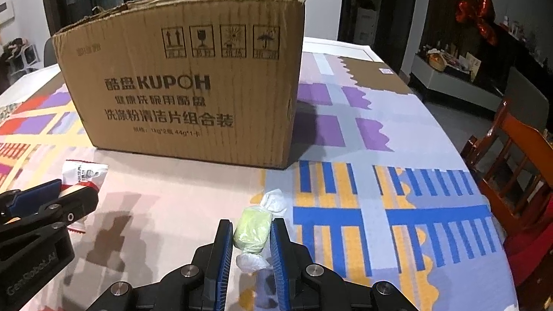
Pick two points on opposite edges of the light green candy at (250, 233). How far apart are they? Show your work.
True size ≈ 2.6 cm
Edge pixels: (245, 252), (259, 206)
Size in pixels = √((259 - 245)² + (252 - 206)²) = 48 px
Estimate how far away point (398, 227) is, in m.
0.173
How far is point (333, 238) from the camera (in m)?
0.172
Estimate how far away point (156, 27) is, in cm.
13.5
